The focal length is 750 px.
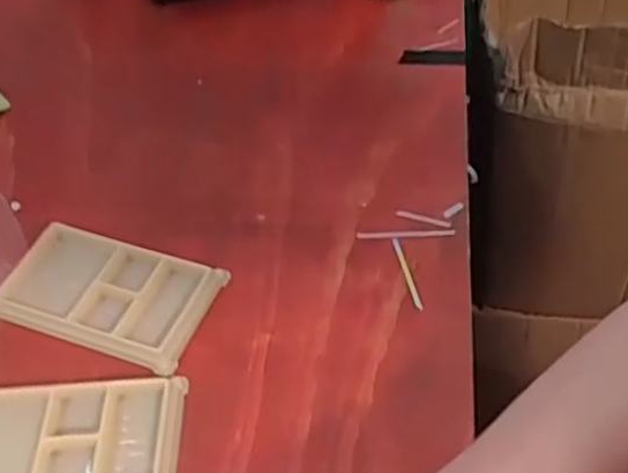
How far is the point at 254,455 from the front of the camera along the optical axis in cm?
40.9

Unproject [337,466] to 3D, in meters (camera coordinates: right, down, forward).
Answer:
(0.013, 0.125, 0.399)

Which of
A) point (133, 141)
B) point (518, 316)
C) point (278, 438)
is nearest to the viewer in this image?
point (278, 438)

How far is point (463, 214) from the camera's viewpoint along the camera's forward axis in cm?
50.8

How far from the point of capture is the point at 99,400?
1.445ft

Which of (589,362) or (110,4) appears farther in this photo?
(110,4)

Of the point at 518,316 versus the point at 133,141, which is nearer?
the point at 133,141

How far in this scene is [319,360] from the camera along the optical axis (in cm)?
44.3

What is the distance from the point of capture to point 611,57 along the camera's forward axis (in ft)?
2.04

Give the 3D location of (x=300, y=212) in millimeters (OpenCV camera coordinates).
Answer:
(-9, -16, 526)

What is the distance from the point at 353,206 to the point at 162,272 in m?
0.14

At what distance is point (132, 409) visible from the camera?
0.44m

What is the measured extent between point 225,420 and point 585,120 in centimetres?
43.4

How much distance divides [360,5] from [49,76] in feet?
0.89

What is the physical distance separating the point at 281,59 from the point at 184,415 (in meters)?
0.31

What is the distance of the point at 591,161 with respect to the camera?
0.69m

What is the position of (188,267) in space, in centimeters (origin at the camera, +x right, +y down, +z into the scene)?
(-8.1, 2.1, 49.0)

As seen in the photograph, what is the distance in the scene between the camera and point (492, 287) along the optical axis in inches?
32.76

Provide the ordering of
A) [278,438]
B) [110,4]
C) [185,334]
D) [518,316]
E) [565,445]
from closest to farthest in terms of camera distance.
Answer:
[565,445] < [278,438] < [185,334] < [110,4] < [518,316]

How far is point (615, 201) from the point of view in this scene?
72.2 centimetres

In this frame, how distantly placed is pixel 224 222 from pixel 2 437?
19.7 centimetres

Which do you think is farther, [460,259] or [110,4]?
[110,4]

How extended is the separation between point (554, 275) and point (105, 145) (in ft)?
1.59
